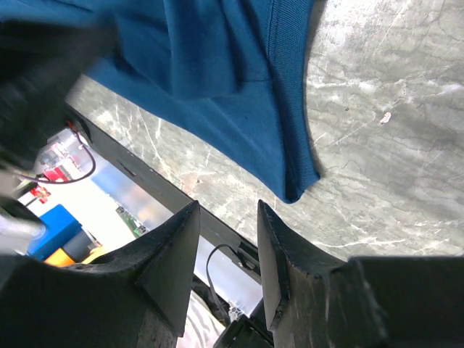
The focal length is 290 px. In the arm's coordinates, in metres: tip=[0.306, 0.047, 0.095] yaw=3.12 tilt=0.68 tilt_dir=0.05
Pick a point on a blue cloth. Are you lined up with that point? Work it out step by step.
Blue cloth: at (214, 67)
Where the gripper would land if it went straight down: (307, 125)
Error right in the image ≈ -0.064 m
Error up in the image ≈ 0.026 m
Image right, in the arm's axes = (cos(yaw), sin(yaw)) = (cos(3.12), sin(3.12)) = (-1.000, 0.022)
Image up, in the arm's axes = (-sin(yaw), cos(yaw)) = (-0.022, -1.000)
Move = error right × image right + error up × image up = -0.064 × (-1.000, 0.022) + 0.026 × (-0.022, -1.000) = (0.063, -0.027) m
Goal = tip + move = (0.306, 0.047) + (0.063, -0.027) = (0.369, 0.020) m
Length of the move = √(0.063² + (-0.027)²) = 0.069 m
Lined up (within 0.02 m)? 0.069 ≥ 0.02, so no
